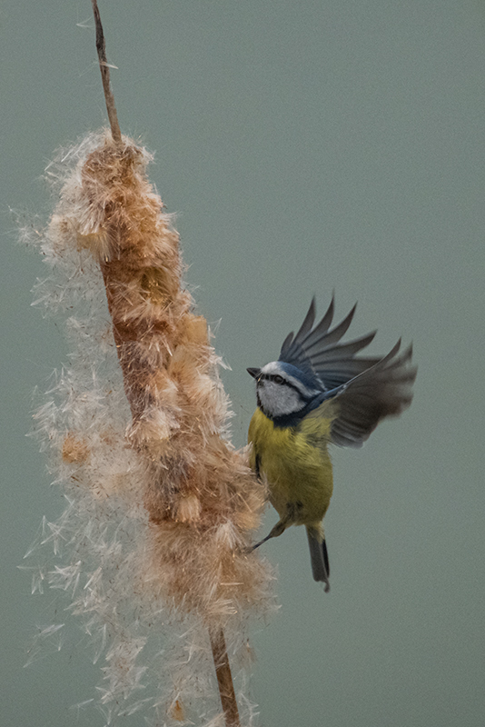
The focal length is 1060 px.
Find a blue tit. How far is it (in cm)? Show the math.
Location: (318, 418)
Opposite edges: (258, 546), (353, 306)
Apparent size = √((353 - 258)² + (546 - 306)²) = 258 px
Real size ≈ 12.0 cm
Depth = focal length · real size / apparent size = 1060 · 12.0 / 258 = 49.3 cm
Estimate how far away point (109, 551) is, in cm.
43.9
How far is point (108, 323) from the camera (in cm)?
43.1
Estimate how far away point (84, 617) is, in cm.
44.3
